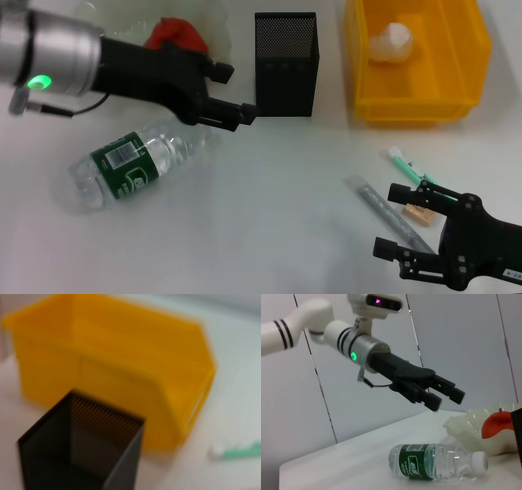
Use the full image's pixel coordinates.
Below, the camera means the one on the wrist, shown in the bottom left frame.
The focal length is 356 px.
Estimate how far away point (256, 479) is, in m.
0.390
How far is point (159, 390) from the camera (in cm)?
33.6
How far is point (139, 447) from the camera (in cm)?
30.3
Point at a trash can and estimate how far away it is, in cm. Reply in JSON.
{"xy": [111, 349], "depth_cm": 49.7}
